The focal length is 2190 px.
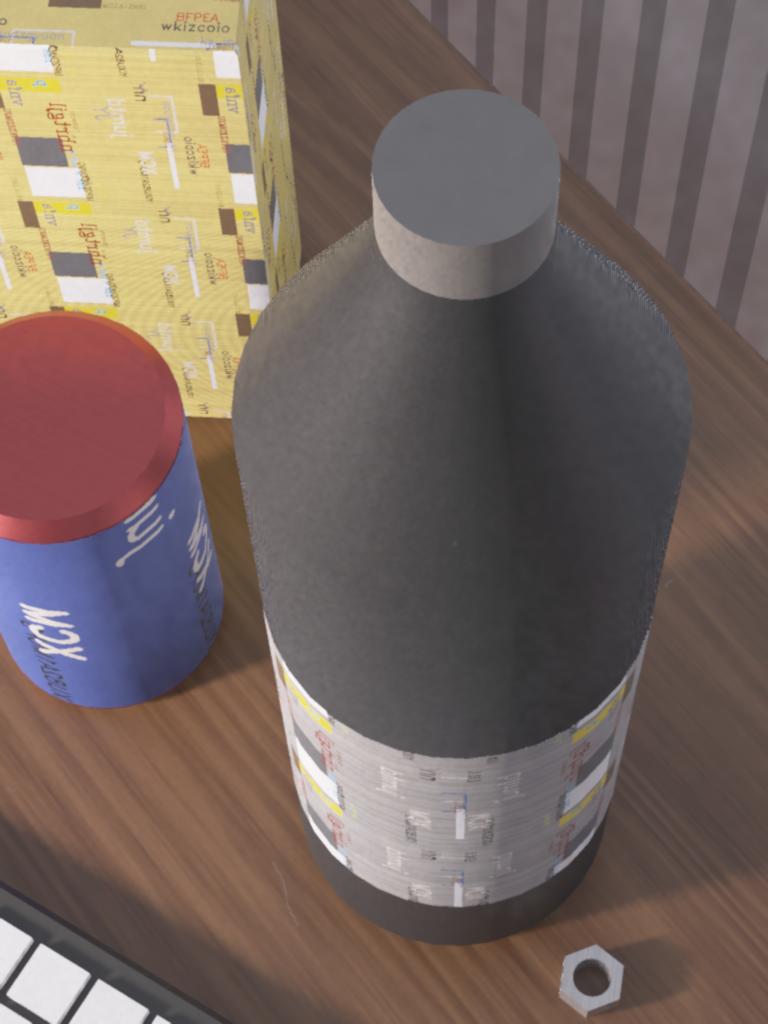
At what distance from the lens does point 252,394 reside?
0.410 m

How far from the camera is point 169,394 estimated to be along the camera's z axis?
0.548 m

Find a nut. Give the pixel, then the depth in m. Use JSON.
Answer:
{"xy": [599, 962], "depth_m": 0.598}

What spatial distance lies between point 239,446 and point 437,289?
7.3 centimetres

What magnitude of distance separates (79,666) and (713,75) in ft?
1.056

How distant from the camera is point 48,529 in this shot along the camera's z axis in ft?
1.748

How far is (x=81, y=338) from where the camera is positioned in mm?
554

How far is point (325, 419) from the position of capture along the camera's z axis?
0.387 m

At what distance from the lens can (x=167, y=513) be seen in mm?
555

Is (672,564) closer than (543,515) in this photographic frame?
No

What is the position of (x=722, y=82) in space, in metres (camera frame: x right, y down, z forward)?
(0.118, -0.150, 0.764)

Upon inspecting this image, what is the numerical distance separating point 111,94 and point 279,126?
9.6cm

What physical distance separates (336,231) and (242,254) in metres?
0.120

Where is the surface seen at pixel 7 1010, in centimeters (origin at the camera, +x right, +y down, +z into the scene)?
(-10.1, 13.3, 58.6)

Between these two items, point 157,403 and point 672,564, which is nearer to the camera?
point 157,403

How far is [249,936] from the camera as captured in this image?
61.0 centimetres

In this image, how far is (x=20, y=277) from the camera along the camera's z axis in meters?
0.613

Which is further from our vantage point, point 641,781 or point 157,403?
point 641,781
